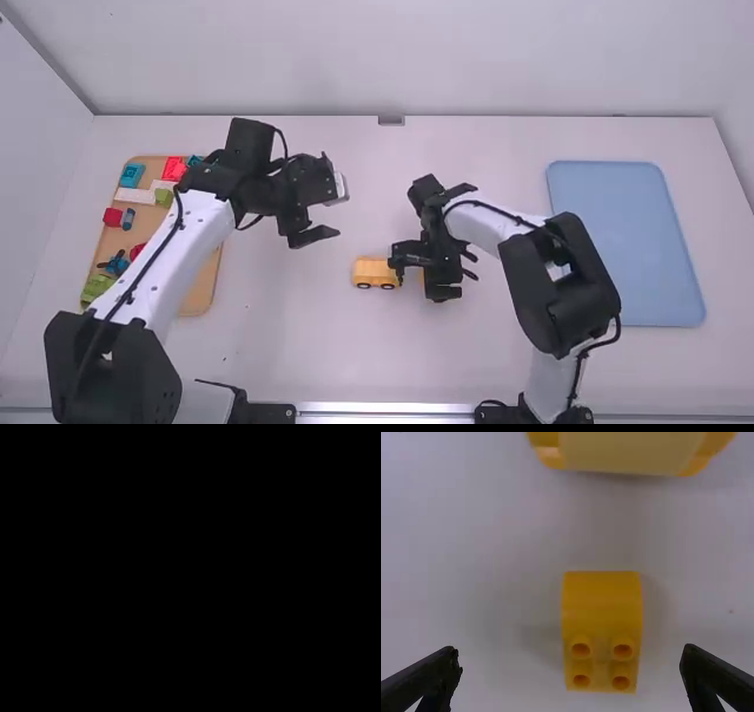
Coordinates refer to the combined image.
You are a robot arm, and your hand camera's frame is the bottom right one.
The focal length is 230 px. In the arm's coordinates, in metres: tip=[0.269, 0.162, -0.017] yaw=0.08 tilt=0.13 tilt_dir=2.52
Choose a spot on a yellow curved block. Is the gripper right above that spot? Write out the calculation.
Yellow curved block: pixel (602, 631)
Going straight down, the gripper lands at: (570, 658)
Offset right in the image: about 0.012 m
Offset up in the image: about 0.017 m
Image right, in the arm's axes = (cos(yaw), sin(yaw)) = (cos(0.08), sin(0.08)) = (0.997, 0.080)
Image up, in the arm's axes = (-sin(yaw), cos(yaw)) = (-0.080, 0.997)
Move = offset right * image right + offset up * image up = 0.012 * (0.997, 0.080) + 0.017 * (-0.080, 0.997) = (0.011, 0.018) m
Goal = tip + move = (0.269, 0.162) + (0.011, 0.018) = (0.280, 0.180) m
Distance to move = sqrt(0.011^2 + 0.018^2) = 0.021 m
Lined up (within 0.02 m)? 0.021 >= 0.02, so no
